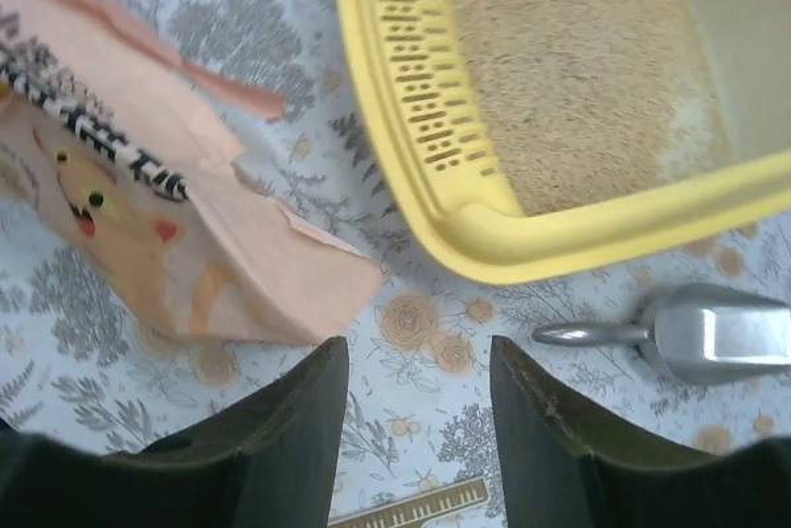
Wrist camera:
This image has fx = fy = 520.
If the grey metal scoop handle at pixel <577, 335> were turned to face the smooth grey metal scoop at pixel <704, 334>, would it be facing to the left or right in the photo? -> Right
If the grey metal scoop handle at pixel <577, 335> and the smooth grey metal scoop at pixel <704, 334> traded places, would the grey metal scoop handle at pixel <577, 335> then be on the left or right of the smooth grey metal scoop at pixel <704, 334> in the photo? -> Right
